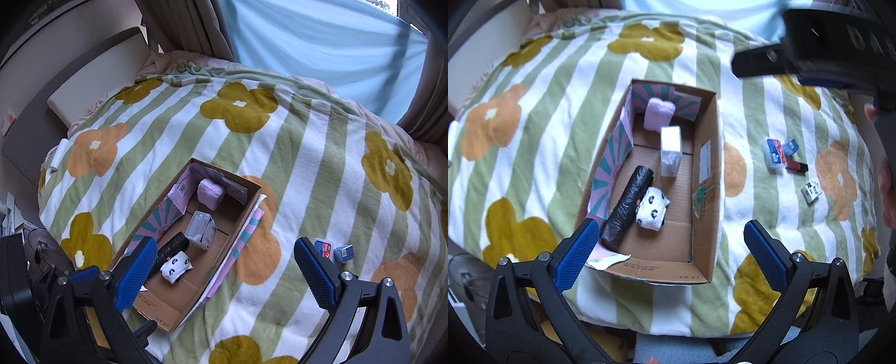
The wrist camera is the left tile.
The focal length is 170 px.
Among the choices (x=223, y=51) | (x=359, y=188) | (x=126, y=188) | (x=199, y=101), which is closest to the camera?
(x=359, y=188)

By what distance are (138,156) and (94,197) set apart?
19.3 cm

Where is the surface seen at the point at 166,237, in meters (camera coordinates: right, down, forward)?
(-0.133, 0.109, 0.369)

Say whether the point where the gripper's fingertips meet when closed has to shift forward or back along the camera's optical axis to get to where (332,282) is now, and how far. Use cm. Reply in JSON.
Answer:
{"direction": "back", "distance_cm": 6.8}

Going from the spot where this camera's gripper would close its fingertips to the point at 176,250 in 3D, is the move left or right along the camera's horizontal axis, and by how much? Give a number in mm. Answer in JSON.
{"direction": "left", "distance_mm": 103}

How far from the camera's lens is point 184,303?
291mm

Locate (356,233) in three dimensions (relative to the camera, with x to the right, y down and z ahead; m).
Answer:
(0.326, 0.105, 0.319)

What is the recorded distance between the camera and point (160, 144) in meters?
0.487

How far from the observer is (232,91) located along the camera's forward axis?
1.843 feet

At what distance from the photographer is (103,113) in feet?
1.874

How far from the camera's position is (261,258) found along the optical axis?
0.335 metres

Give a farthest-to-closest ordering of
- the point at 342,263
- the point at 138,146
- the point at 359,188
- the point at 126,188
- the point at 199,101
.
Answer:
1. the point at 199,101
2. the point at 138,146
3. the point at 126,188
4. the point at 359,188
5. the point at 342,263

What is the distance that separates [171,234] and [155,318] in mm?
199

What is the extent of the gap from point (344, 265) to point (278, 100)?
0.538m

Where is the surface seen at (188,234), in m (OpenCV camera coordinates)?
(-0.065, 0.078, 0.293)

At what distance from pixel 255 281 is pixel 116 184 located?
1.476 feet

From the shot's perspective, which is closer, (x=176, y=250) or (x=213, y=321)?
(x=213, y=321)

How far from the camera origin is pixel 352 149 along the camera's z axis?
15.66 inches

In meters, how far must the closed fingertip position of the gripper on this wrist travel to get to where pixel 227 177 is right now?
0.219

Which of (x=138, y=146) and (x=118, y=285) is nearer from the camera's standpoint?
(x=118, y=285)

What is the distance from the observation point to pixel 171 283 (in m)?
0.316

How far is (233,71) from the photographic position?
0.615m

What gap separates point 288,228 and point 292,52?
0.873 meters

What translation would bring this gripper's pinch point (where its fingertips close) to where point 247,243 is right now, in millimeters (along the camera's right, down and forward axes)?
(48, 78, 224)

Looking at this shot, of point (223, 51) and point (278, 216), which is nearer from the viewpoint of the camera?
point (278, 216)

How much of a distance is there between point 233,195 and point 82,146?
560mm

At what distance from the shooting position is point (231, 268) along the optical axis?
33.0cm
